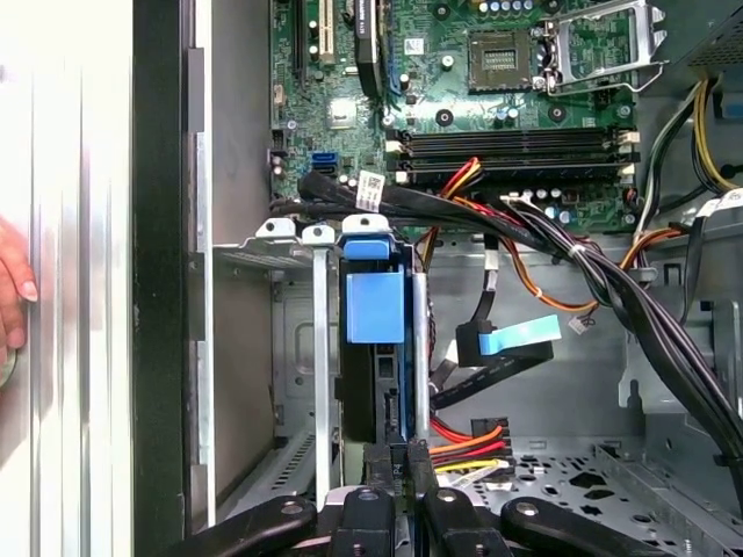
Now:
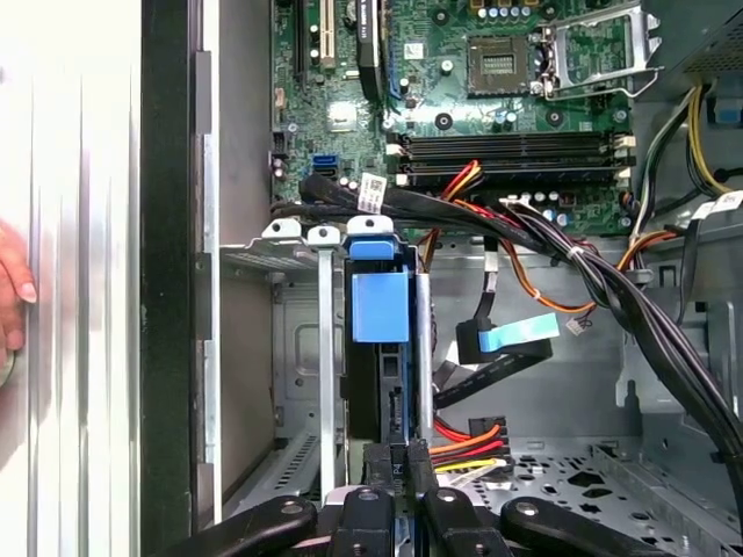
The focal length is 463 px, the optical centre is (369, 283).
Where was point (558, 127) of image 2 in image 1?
[561, 122]
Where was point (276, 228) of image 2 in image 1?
[270, 227]
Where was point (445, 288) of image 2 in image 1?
[445, 286]
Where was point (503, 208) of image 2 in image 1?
[504, 205]
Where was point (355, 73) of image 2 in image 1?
[355, 69]
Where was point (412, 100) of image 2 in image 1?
[413, 96]
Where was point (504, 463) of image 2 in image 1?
[506, 465]
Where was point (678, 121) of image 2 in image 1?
[684, 116]
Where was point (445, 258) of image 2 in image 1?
[445, 256]
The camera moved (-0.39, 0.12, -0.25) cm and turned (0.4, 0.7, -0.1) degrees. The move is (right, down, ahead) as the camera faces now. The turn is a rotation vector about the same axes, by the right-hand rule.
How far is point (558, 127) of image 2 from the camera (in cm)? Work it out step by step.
Match in image 1: (561, 122)
Lens distortion: small
With the camera's turn undone = (561, 122) rotated by (-0.4, -0.7, 0.1) degrees = (554, 127)
Shift in x = 554 - 558 = -4 px, too small to triangulate
Depth ≈ 30.9 cm
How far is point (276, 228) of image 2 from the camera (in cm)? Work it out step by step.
Match in image 1: (270, 227)
Lens distortion: small
With the camera's turn undone = (270, 227) rotated by (-0.4, -0.7, 0.1) degrees = (264, 230)
Shift in x = 264 - 276 = -12 px
Pixels from centre = 264 - 369 = -105 px
Depth = (focal length × move right - pixels from centre × move ahead) / shift = (463 × (-0.39) - (-105) × (-0.25)) / (-12) = (-180.57 - 26.25) / (-12) = -206.82 / (-12) = 17.2 cm
